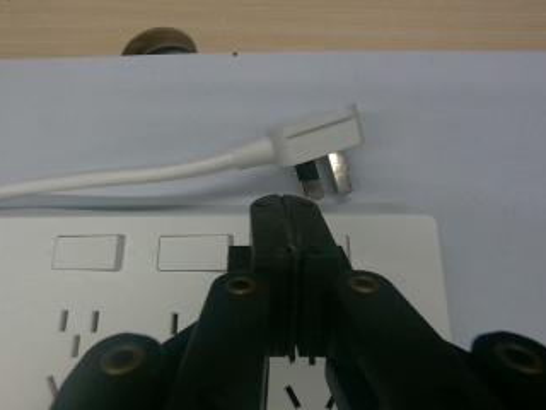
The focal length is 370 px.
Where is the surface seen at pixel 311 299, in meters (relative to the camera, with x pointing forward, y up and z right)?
(0.078, -0.020, 0.008)

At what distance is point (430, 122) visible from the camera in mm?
183

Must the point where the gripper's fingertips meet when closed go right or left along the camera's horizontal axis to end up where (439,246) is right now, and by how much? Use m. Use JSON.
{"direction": "right", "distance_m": 0.060}

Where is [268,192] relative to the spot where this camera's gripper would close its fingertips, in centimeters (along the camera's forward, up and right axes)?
(6.3, 1.2, -0.3)

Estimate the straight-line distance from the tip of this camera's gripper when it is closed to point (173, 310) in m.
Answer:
0.056

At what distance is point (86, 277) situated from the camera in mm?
141

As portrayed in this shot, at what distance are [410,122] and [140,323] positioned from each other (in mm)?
151

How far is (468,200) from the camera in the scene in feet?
0.561

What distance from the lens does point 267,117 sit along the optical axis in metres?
0.187

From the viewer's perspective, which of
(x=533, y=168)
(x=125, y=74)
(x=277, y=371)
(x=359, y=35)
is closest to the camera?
(x=277, y=371)

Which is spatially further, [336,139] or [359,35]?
[359,35]

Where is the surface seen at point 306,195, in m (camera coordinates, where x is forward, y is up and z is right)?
(0.164, 0.004, 0.014)

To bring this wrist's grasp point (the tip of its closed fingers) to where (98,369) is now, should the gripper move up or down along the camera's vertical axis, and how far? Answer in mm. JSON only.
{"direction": "down", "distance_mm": 18}

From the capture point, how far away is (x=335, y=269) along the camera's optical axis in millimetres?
78

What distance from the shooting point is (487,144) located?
17.9 centimetres

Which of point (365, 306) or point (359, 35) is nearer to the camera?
point (365, 306)

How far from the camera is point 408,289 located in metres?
0.137

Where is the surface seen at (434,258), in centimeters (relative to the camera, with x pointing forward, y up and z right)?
(14.0, -2.0, 5.9)

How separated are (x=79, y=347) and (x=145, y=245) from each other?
4.5cm

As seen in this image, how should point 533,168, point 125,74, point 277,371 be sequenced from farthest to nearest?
point 125,74 → point 533,168 → point 277,371

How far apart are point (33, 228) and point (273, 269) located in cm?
12.2

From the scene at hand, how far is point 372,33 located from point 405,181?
4.21 inches

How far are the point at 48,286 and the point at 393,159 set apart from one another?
0.159 meters

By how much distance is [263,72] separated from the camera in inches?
7.63

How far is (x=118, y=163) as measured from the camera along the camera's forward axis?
0.183 m

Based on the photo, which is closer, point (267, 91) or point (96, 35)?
point (267, 91)

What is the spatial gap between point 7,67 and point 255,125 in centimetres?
15.0
